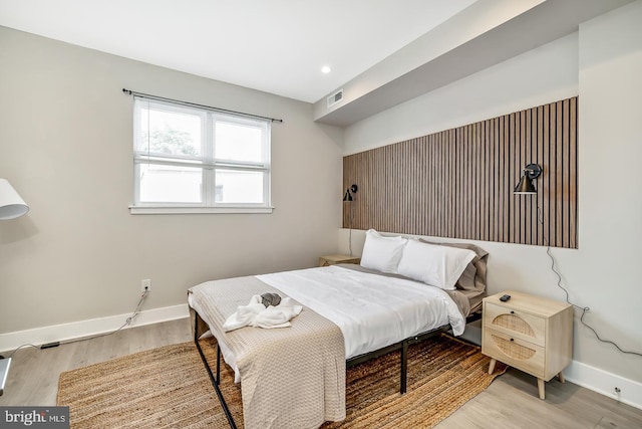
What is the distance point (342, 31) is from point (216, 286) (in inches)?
98.0

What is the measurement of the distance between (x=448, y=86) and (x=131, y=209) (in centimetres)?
360

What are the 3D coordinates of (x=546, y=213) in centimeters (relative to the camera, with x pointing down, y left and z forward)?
(-1, -180, 226)

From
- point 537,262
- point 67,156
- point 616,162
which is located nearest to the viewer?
point 616,162

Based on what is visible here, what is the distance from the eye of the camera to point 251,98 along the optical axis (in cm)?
371

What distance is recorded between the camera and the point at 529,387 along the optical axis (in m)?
2.03

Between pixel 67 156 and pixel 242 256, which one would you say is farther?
pixel 242 256

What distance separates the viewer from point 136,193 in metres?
3.07

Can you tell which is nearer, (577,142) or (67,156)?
(577,142)

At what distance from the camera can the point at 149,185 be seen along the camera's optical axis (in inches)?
124

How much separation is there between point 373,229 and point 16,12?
4009mm

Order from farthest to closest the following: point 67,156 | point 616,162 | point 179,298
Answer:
point 179,298, point 67,156, point 616,162

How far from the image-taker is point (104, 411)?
5.74ft

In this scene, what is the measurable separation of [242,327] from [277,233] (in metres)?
2.32

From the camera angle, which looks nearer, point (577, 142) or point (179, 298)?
point (577, 142)

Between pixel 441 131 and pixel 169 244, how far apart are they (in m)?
3.29

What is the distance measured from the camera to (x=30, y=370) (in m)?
2.20

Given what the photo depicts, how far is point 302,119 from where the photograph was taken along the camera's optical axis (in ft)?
13.5

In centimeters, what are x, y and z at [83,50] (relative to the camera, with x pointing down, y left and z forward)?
(-161, 234, 278)

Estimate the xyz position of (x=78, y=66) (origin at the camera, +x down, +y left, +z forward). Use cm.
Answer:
(-144, 237, 276)

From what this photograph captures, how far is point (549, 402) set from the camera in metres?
1.88

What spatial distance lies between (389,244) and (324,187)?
1575mm

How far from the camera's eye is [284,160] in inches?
157
